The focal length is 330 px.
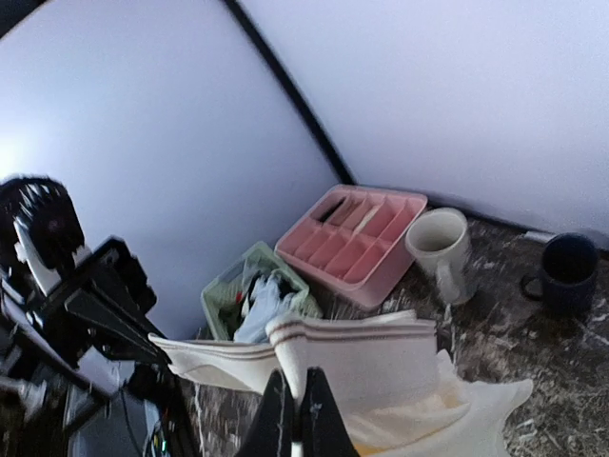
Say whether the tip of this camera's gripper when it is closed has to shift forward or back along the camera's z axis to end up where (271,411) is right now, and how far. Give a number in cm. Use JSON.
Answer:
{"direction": "back", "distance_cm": 2.1}

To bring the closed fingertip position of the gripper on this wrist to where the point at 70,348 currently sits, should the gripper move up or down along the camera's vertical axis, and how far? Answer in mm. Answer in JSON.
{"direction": "down", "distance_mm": 40}

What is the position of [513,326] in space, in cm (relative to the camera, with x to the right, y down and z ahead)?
(31.9, 14.3, 39.0)

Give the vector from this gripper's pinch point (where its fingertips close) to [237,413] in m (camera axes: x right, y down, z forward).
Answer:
(-0.112, 0.302, 0.455)

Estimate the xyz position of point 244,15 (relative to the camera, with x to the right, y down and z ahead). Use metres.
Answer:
(-0.138, -0.568, 0.737)

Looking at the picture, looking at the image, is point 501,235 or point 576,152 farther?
point 501,235

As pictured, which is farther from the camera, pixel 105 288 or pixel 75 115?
pixel 75 115

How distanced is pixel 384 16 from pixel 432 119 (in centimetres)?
20.8

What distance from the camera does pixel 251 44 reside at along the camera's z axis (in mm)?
778

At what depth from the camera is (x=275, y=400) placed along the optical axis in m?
0.078

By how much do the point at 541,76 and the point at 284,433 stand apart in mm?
479

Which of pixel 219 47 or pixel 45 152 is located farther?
pixel 219 47

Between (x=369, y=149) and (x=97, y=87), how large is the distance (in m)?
0.699

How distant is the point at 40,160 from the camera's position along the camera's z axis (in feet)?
1.998

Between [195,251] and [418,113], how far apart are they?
2.103ft

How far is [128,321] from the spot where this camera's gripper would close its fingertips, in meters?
0.147

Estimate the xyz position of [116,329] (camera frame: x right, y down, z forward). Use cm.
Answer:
(-11.5, 6.5, 18.1)

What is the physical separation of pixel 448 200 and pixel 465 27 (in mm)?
401

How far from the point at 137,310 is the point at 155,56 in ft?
2.373

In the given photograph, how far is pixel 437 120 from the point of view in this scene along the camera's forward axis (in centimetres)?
54.0

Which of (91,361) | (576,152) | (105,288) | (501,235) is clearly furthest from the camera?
(91,361)

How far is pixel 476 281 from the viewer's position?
0.468 metres

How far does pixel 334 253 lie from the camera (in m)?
0.664

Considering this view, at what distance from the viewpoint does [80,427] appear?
74.7 centimetres

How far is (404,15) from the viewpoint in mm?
421

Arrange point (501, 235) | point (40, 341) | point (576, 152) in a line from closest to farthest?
point (576, 152) < point (501, 235) < point (40, 341)

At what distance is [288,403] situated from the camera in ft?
0.254
